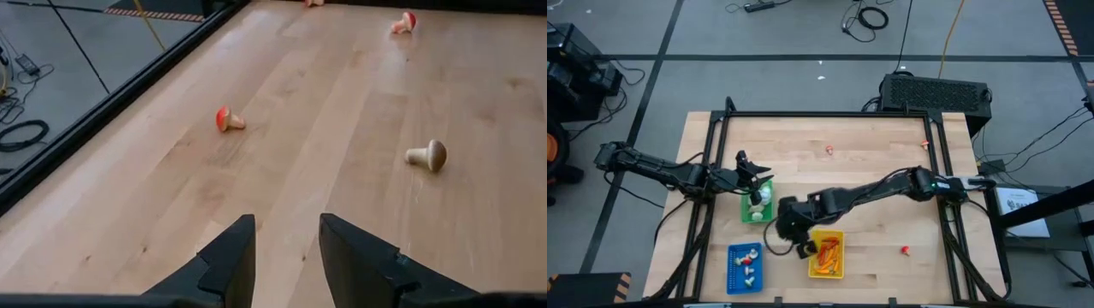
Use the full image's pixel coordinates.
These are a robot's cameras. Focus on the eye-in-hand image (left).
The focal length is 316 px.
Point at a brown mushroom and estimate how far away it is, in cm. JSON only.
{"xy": [428, 155], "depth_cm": 29.7}
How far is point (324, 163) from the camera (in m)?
0.328
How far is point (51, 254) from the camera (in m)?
0.284
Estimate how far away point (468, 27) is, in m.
0.499
